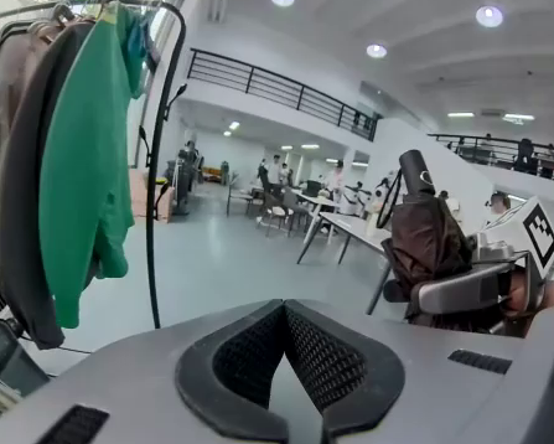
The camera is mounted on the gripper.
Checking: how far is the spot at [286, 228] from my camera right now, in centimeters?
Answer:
373.2 cm
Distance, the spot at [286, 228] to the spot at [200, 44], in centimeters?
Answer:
494.1 cm
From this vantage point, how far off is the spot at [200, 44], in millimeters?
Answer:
3260 mm
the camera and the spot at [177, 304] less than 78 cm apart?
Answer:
no
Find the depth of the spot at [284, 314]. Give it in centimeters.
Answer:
10.0 cm
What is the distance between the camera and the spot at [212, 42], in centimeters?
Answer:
333.2 cm
